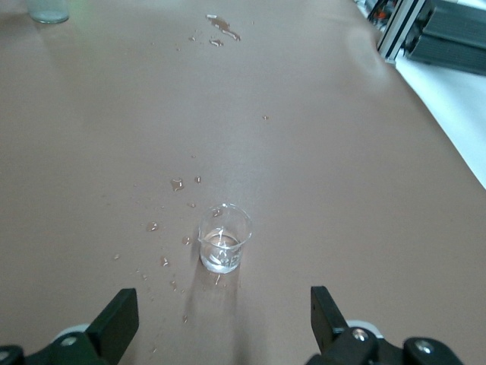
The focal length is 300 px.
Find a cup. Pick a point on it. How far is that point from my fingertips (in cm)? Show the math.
Where the fingertips would meet: at (225, 290), depth: about 16.4 cm
Cup: at (225, 224), depth: about 34.6 cm
Ahead = object depth - fingertip depth = 34.6 - 16.4 = 18.2 cm
Right of the fingertips: about -1.2 cm
Down from the fingertips: about -1.2 cm
Straight-line distance = sqrt(ahead^2 + right^2 + down^2) = sqrt(18.2^2 + (-1.2)^2 + (-1.2)^2) = 18.3 cm
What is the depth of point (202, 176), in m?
0.390
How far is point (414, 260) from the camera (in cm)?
35.0
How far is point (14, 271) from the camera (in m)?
0.279
